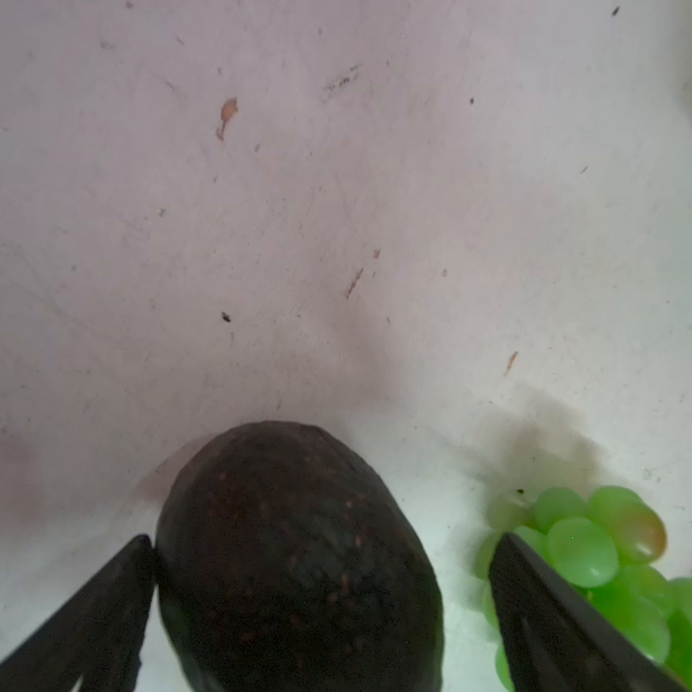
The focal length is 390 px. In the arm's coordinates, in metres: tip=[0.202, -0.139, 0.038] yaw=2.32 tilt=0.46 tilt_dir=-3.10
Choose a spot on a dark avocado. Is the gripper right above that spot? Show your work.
Dark avocado: pixel (299, 592)
Going straight down, the gripper lands at: (316, 563)
Offset right in the picture ~ -0.010 m
Offset up in the picture ~ 0.009 m, after correcting for the viewing angle (in raw pixels, the point is below the landing spot)
Picture right, in the arm's axes = (cos(yaw), sin(yaw)) = (cos(2.32), sin(2.32)) = (-0.681, 0.732)
Picture up, in the arm's axes = (-sin(yaw), cos(yaw)) = (-0.732, -0.681)
Move = offset right * picture right + offset up * picture up = -0.010 * (-0.681, 0.732) + 0.009 * (-0.732, -0.681) = (0.000, -0.013) m
Target = tip + move = (0.202, -0.139) + (0.000, -0.013) = (0.202, -0.152) m
Distance to move = sqrt(0.000**2 + (-0.013)**2) = 0.013 m
Lined up (within 0.02 m)? 0.013 < 0.02, so yes
